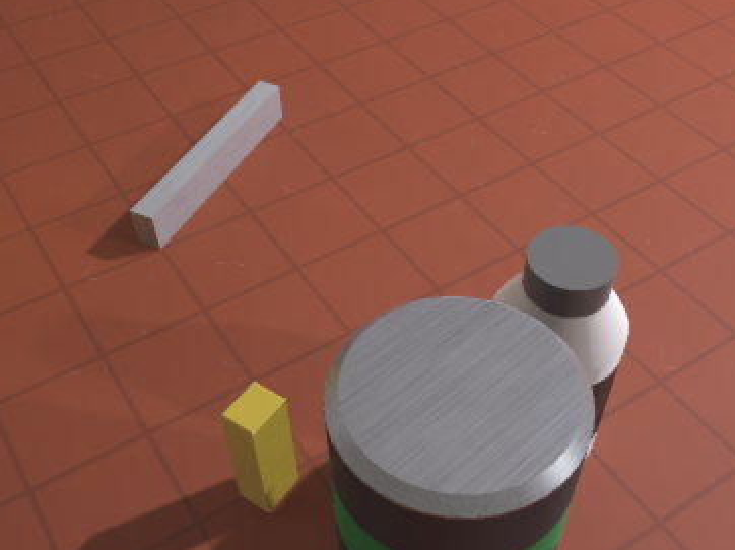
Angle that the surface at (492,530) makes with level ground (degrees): 90
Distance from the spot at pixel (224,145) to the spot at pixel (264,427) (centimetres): 20
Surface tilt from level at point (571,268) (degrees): 0
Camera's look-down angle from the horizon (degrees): 46
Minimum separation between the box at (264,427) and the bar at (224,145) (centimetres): 14
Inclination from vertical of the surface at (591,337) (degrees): 30
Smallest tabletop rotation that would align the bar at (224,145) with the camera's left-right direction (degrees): 64
